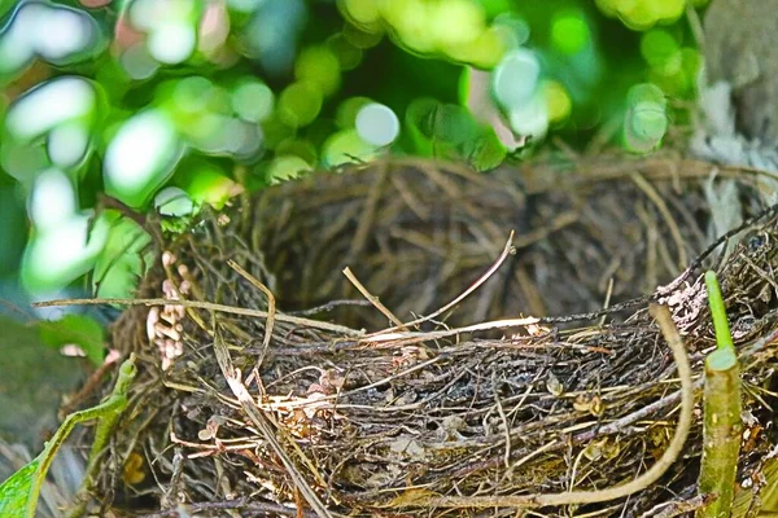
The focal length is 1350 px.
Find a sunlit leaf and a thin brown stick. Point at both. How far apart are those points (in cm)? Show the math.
Sunlit leaf: at (75, 336), depth ≈ 29.9 cm
Thin brown stick: at (210, 308), depth ≈ 26.0 cm
Difference in the image plane ≈ 3.6 cm
Depth difference = 29.9 − 26.0 = 3.9 cm
Total distance = √(difference in the image plane² + depth difference²) = √(3.6² + 3.9²) = 5.3 cm
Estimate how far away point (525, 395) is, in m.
0.242
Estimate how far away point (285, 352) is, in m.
0.259
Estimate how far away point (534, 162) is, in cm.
36.9
